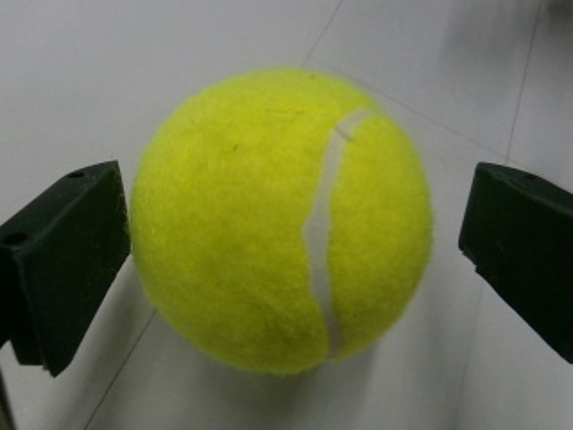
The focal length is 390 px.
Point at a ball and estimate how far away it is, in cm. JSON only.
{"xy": [280, 219], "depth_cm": 6.0}
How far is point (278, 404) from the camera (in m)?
0.106
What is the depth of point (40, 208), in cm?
7.0
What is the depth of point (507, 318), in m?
0.131
